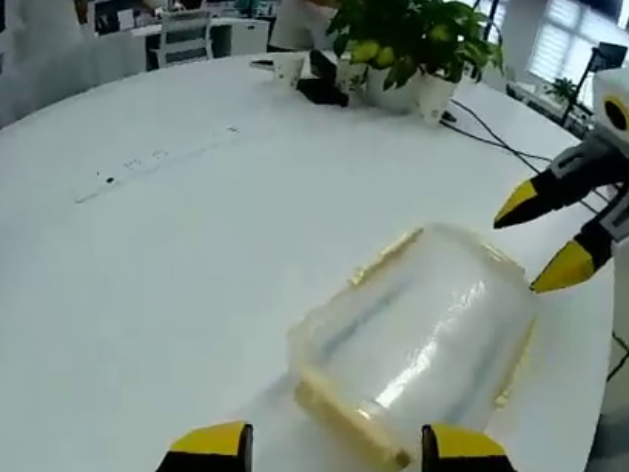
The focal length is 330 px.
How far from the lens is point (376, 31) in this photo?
549 mm

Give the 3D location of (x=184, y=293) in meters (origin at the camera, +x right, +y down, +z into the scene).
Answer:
(-0.106, 0.044, 0.246)

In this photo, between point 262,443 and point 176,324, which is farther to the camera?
point 176,324

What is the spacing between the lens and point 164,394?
0.597 ft

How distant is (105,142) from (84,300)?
326 millimetres

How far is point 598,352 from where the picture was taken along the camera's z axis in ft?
0.81

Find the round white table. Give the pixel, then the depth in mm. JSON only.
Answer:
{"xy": [82, 295], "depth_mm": 228}

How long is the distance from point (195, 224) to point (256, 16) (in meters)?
4.42

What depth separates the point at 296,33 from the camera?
126.3 centimetres

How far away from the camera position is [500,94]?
1343 millimetres

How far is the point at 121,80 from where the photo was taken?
2.371ft

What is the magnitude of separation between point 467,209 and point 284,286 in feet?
0.93

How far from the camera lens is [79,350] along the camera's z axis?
0.625 ft

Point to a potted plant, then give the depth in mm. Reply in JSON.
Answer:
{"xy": [413, 33], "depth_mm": 524}

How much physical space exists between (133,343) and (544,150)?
1038 millimetres

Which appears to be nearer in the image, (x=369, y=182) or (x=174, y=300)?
(x=174, y=300)

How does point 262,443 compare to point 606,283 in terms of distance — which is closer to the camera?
point 262,443

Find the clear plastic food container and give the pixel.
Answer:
(413, 341)

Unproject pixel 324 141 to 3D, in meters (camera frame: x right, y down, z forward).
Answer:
(0.014, -0.146, 0.488)

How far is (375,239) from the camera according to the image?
0.33 metres
